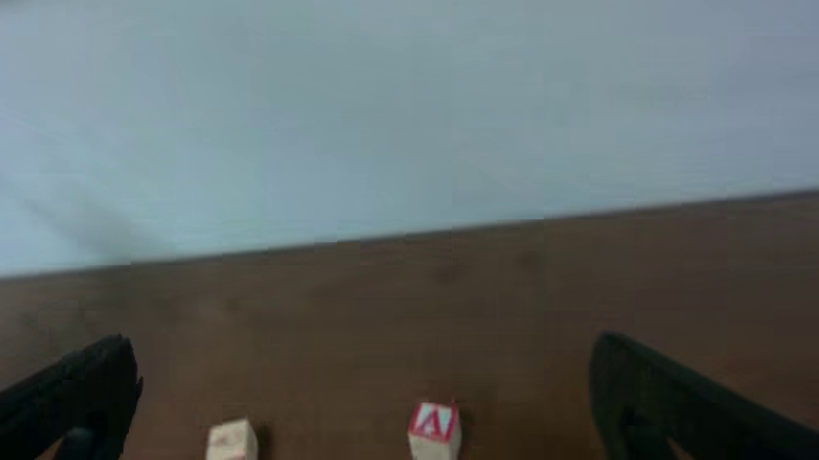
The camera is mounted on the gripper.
In the approach direction, what's the distance between the fingertips and the block at (435, 430)?
5.7 inches

I need to point straight at the block at (435, 430). How much left/right, how much up/down?
2.0 inches to the right, then 7.8 inches down

